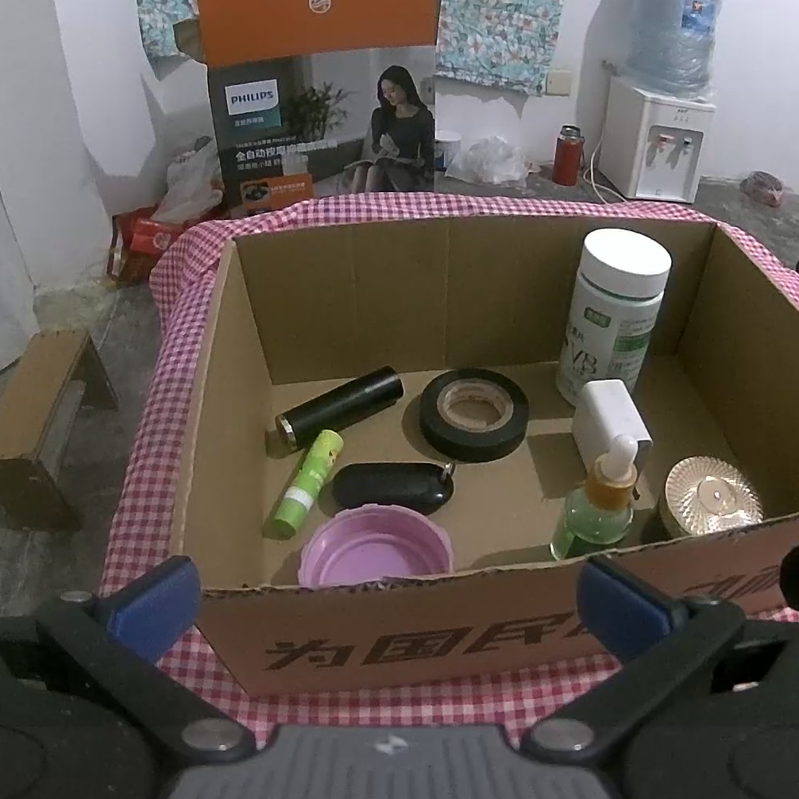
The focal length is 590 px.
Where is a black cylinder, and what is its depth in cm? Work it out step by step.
Pixel: (372, 392)
Endpoints: (282, 435), (400, 379)
Size in pixels = sqrt((400 - 282)^2 + (435 - 379)^2) = 131 px
Actual size ≈ 8.2 cm
Distance = focal length * actual size / size in pixels = 590 * 8.2 / 131 = 36.9 cm
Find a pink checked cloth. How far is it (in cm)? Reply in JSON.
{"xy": [513, 700], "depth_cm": 25.0}
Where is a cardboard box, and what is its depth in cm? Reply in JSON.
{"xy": [310, 310], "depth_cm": 36.0}
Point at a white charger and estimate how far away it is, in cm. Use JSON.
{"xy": [606, 414], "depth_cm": 31.3}
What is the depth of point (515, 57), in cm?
156.9
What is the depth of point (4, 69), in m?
0.962
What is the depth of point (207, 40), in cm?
89.4
